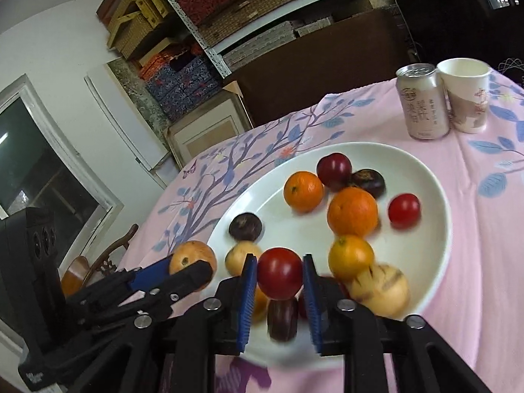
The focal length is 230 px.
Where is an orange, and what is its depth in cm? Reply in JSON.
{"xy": [304, 189], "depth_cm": 24.2}
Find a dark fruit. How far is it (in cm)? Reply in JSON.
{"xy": [245, 227], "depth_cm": 26.8}
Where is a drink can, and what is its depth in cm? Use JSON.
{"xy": [419, 81], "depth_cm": 20.4}
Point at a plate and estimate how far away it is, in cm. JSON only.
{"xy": [420, 250], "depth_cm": 15.8}
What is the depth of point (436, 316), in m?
0.124
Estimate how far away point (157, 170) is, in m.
1.384
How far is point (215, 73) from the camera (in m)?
1.136
